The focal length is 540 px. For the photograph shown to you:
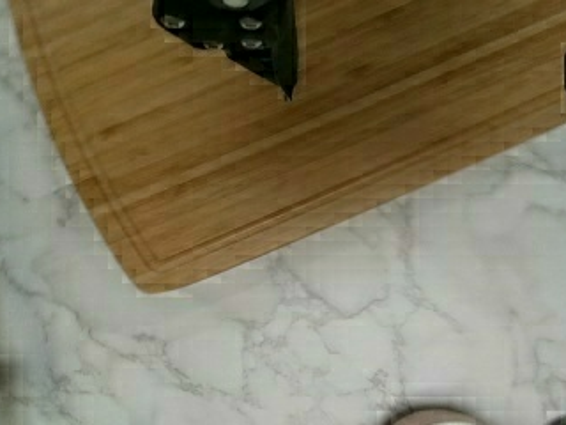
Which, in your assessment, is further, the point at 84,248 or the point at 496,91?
the point at 84,248

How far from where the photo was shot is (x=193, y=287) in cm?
41.4

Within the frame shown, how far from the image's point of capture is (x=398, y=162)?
39.2cm

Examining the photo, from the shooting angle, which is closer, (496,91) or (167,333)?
(496,91)

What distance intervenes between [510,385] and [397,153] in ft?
0.611

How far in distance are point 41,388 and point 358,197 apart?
274 mm

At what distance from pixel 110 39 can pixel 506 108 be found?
296 mm

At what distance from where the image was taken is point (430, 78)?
388mm

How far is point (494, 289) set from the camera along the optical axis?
1.284 feet

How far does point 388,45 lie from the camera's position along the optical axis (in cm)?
39.2

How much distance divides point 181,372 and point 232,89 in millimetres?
212

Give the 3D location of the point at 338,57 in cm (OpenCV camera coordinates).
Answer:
(4.1, -11.3, 39.6)

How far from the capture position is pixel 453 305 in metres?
0.393

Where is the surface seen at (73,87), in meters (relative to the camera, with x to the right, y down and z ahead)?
(-0.155, -0.093, 0.418)

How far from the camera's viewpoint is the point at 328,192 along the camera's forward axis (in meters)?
0.396

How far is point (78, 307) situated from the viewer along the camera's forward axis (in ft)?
1.387

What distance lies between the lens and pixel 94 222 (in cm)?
40.8

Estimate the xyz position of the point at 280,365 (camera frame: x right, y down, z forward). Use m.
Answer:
(-0.002, 0.112, 0.404)

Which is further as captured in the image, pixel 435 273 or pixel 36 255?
pixel 36 255

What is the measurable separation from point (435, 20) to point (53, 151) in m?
0.303

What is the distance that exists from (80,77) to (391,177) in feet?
0.796
